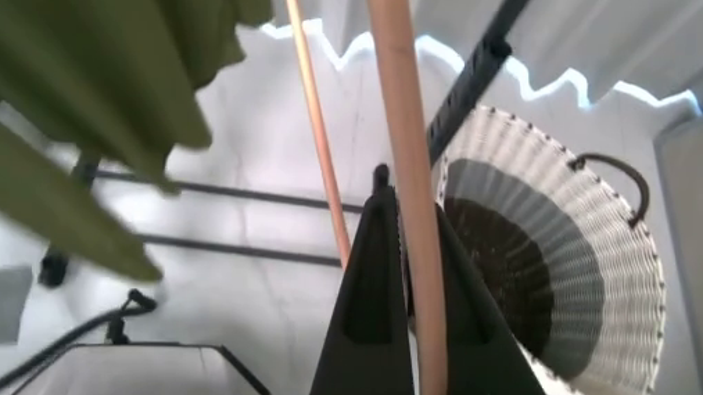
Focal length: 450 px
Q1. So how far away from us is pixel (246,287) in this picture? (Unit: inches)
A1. 41.1 inches

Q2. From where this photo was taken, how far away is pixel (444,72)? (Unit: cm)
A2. 131.2 centimetres

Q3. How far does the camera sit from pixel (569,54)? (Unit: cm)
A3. 120.8 centimetres

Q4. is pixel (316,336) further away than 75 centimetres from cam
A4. Yep

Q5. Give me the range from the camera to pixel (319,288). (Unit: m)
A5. 1.061 metres

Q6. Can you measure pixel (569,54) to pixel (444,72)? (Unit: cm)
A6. 33.5 centimetres

